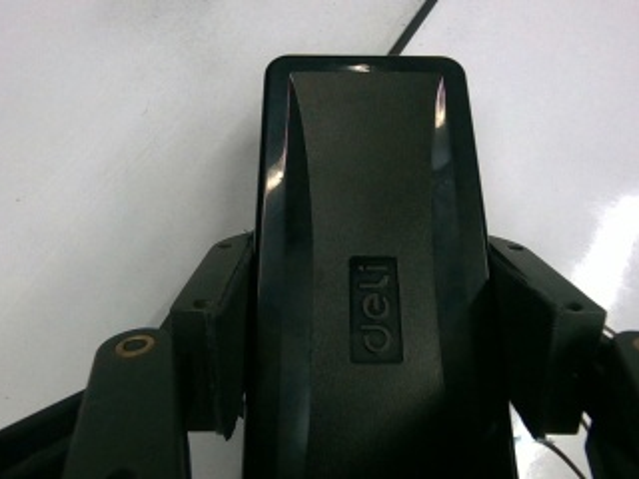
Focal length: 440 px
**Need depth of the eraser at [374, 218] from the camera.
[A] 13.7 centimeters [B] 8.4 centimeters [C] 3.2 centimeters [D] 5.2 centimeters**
[B] 8.4 centimeters

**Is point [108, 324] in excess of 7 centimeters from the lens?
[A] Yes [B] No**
[A] Yes

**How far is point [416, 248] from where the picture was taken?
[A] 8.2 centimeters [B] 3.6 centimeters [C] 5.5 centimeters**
[A] 8.2 centimeters

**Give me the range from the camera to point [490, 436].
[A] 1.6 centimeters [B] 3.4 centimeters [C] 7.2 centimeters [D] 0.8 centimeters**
[C] 7.2 centimeters

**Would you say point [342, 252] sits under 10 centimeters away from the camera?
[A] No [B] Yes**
[B] Yes

